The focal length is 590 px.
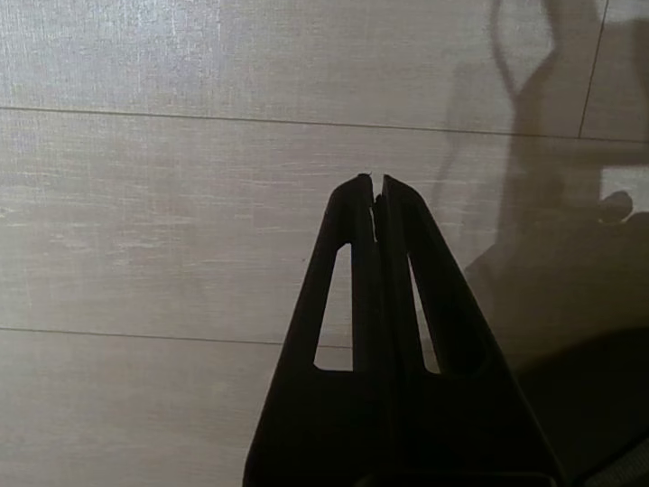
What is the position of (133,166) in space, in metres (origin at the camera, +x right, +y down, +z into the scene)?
(-0.150, -0.061, 0.455)

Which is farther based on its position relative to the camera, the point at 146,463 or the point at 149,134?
the point at 146,463

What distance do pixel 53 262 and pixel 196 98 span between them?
0.19 m

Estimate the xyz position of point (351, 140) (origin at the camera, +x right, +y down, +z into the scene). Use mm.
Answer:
(21, -79, 445)

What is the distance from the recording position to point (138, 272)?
49.3cm

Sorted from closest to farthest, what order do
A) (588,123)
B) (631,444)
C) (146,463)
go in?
(631,444) → (588,123) → (146,463)

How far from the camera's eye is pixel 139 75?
1.397 feet

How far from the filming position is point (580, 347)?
51.8 cm

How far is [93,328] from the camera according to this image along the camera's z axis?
0.52 meters

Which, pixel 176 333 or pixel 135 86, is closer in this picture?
pixel 135 86

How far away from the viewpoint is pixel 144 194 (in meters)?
0.46

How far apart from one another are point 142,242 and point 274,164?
0.427 ft

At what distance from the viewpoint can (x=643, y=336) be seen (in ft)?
1.67

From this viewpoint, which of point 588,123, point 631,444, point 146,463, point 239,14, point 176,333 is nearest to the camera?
point 631,444

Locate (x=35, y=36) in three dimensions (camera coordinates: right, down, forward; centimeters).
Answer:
(-21.0, -15.0, 41.6)

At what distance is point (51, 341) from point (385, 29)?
0.39m

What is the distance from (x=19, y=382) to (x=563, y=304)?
49.4 centimetres

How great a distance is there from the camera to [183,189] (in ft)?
1.51

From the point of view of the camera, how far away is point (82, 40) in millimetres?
416

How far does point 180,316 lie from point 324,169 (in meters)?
0.18

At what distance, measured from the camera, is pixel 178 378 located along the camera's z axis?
1.758 feet

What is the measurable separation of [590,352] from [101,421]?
0.45m
